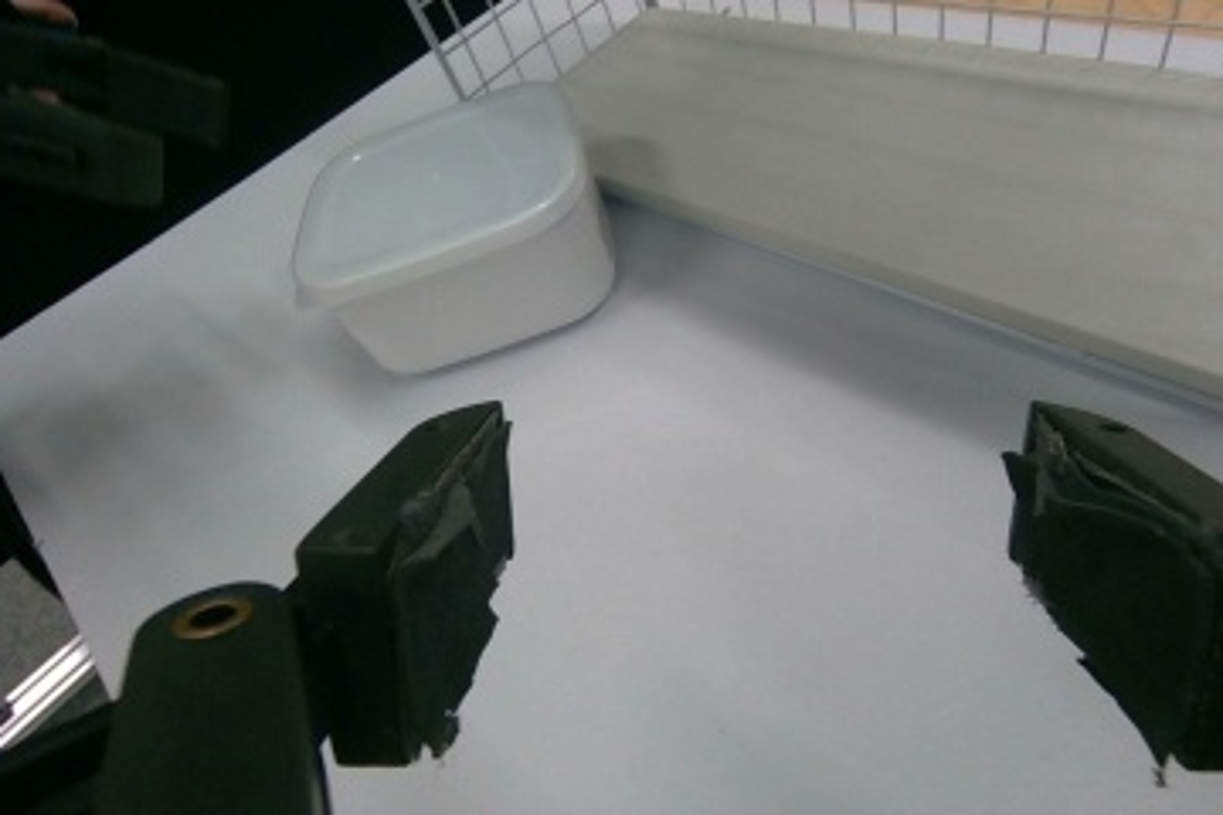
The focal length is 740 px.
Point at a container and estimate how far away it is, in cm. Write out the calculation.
Pixel: (456, 229)
Opposite edges: (296, 288), (596, 188)
Apparent span = sqrt((596 - 296)^2 + (288 - 188)^2) = 316 px
True span: about 12.2 cm
Distance = focal length * true span / apparent span = 740 * 12.2 / 316 = 28.6 cm
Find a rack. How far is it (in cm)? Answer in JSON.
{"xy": [1003, 188], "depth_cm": 28.9}
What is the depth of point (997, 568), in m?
0.216
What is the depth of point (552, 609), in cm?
24.4
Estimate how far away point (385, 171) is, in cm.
32.2
